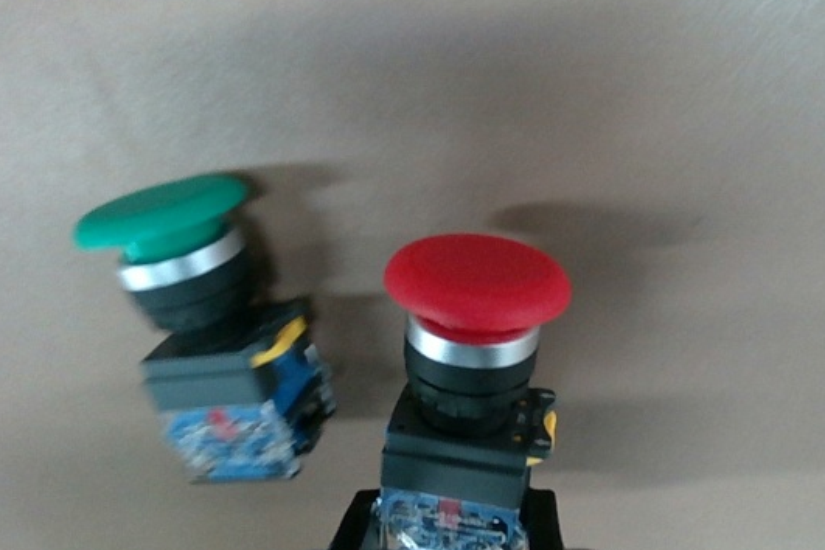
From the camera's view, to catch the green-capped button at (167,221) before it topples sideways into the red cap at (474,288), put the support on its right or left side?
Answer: Right.
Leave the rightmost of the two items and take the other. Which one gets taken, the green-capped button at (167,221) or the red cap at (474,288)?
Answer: The green-capped button.
